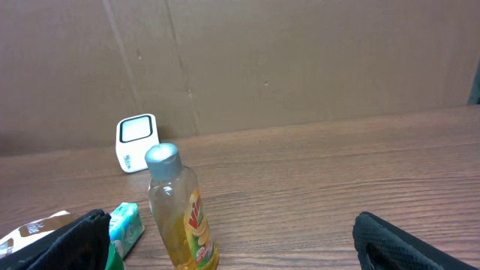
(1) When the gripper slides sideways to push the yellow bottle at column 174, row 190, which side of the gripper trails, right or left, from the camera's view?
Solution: right
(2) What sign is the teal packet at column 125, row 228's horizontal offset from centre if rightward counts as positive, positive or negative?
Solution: negative
